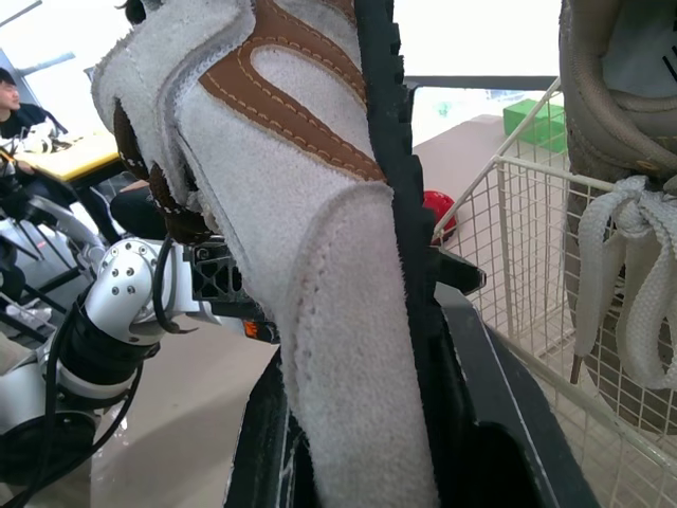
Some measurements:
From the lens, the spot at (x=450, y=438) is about 0.06 metres away.
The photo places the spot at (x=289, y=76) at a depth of 0.07 metres.
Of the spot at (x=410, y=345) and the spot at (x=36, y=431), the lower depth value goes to the spot at (x=410, y=345).
